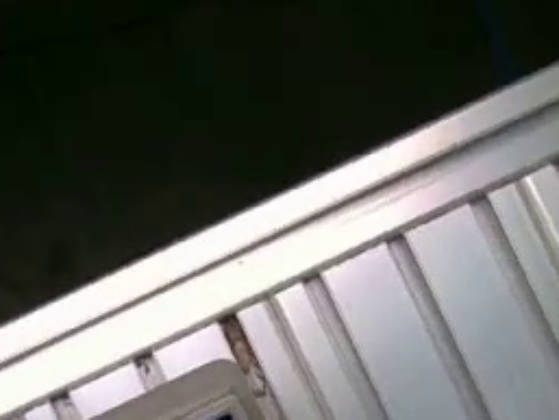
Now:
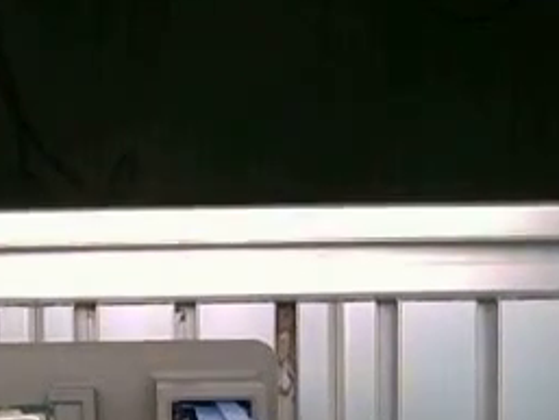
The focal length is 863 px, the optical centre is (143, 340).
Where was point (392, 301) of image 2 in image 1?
[315, 275]
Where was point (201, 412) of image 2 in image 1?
out of view
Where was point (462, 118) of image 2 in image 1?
[334, 80]
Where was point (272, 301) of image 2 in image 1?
[215, 321]
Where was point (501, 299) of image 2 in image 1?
[405, 231]
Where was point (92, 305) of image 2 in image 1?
[65, 394]
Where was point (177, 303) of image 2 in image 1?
[135, 359]
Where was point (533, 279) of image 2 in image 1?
[426, 202]
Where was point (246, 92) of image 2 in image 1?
[135, 143]
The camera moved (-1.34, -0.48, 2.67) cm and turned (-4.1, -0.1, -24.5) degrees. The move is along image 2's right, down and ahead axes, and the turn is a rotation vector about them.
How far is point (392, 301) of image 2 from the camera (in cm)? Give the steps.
Match in image 1: (315, 275)
Lens distortion: small
Without the rotation = (315, 275) rotated by (4.1, 0.1, 24.5) degrees = (342, 293)
Parallax in x = 342 - 392 = -50 px
Pixels from centre = 342 - 143 = 199 px
Depth = (focal length * move right - pixels from centre * move ahead) / parallax = (863 * (-1.34) - 199 * 2.67) / (-50) = (-1156.42 - 531.33) / (-50) = -1687.75 / (-50) = 33.8 cm
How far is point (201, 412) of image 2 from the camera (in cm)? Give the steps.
Match in image 1: out of view, so can't triangulate
Estimated depth ~ 28.0 cm
